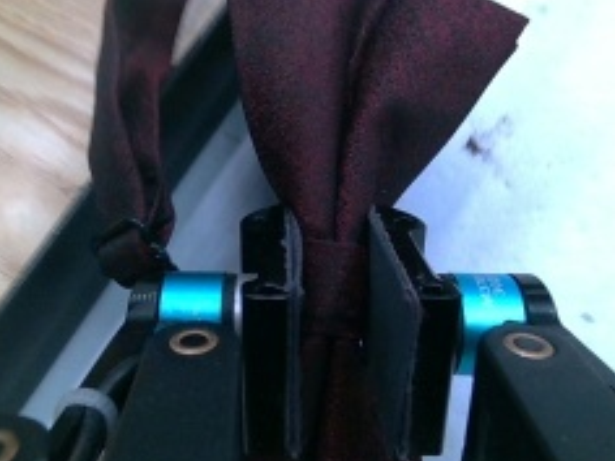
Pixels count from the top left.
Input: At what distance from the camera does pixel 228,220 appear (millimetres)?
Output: Approx. 131 millimetres
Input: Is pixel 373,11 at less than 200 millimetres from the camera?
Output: Yes
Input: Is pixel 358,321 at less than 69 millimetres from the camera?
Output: No
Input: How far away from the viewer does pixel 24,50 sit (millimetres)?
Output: Approx. 138 millimetres
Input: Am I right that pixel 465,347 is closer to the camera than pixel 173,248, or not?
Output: Yes
